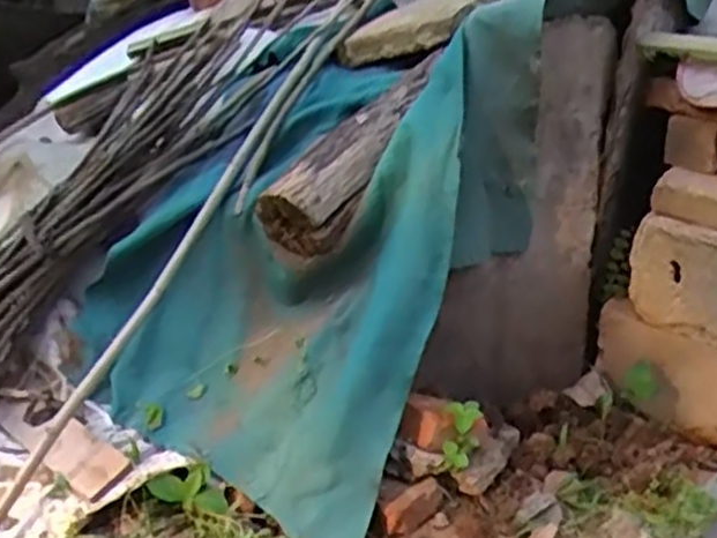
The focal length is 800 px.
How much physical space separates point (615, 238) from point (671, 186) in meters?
0.199

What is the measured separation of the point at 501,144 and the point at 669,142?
340 millimetres

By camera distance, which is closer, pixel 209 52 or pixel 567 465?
pixel 567 465

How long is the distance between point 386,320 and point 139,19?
133.8 centimetres

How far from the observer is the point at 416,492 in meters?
1.252

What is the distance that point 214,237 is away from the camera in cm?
139.3

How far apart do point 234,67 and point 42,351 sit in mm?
673

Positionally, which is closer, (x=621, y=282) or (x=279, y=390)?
(x=279, y=390)

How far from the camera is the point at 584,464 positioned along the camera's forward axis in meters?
1.326

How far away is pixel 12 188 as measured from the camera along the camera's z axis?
2.083m

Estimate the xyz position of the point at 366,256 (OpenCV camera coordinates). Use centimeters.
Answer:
(1.4, -2.0, 132.7)

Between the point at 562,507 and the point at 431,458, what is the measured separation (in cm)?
23.6

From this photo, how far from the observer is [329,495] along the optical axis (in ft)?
3.954

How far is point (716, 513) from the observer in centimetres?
124.0

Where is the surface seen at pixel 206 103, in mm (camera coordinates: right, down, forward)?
(-307, -335, 1639)

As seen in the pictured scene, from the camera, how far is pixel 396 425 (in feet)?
3.984

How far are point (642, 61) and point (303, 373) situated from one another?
810 mm

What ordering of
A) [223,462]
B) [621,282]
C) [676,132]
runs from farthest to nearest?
1. [621,282]
2. [676,132]
3. [223,462]

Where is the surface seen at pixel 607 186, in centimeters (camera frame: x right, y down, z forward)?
(46.5, -15.4, 148.4)

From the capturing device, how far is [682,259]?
1.371 metres

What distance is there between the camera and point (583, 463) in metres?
1.327

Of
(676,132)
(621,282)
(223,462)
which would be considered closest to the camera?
(223,462)

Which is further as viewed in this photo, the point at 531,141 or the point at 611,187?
the point at 611,187
